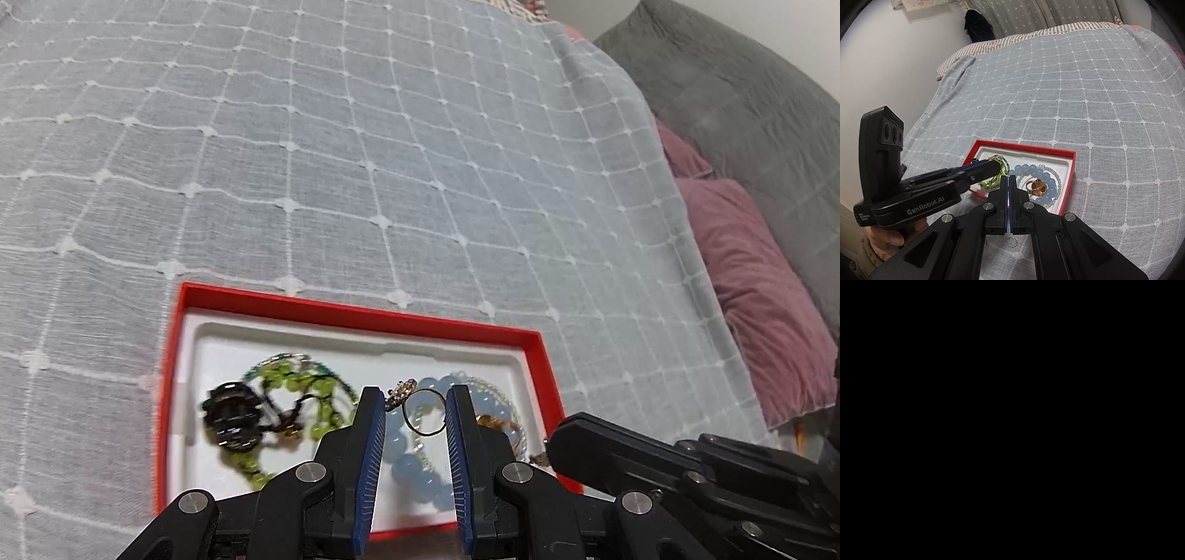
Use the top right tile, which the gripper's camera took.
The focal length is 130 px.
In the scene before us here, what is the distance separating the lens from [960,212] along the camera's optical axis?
0.739 ft

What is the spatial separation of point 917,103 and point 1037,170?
183.7 cm

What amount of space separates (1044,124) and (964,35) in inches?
104.97

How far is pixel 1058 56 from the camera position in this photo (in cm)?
47.1

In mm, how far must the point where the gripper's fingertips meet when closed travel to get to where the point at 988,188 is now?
83

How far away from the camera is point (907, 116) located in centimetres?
130.2

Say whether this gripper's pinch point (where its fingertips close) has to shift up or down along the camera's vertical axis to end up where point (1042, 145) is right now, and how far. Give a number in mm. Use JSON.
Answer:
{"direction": "up", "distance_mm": 36}

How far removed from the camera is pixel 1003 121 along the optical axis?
0.351 meters

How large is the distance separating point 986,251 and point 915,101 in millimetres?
1849

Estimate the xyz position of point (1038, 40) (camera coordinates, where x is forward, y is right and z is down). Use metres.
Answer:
(0.555, 0.165, -0.586)

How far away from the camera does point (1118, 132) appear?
0.635ft

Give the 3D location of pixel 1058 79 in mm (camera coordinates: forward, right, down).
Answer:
(399, 174, -230)

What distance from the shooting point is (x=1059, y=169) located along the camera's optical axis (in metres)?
0.171

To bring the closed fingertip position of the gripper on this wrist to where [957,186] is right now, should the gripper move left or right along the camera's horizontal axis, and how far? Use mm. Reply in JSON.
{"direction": "left", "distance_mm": 46}

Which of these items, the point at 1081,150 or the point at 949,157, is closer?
the point at 1081,150

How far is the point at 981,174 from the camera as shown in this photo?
139 mm

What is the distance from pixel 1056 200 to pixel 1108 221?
91mm

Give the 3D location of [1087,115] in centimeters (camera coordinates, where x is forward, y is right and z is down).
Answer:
(25.4, 17.6, -6.6)

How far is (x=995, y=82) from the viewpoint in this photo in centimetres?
59.2

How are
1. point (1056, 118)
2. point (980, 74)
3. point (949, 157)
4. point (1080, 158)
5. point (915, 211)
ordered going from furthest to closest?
point (980, 74) → point (949, 157) → point (1056, 118) → point (1080, 158) → point (915, 211)

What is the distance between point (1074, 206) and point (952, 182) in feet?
0.546

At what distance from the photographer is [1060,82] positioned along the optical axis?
384 millimetres

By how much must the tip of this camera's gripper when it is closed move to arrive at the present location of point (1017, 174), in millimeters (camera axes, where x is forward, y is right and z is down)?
(63, 12, 7)

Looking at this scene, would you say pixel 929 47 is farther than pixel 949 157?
Yes

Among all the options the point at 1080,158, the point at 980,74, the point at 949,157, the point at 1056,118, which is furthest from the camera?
the point at 980,74

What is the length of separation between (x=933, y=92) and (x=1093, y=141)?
1.964 m

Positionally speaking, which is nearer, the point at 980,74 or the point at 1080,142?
the point at 1080,142
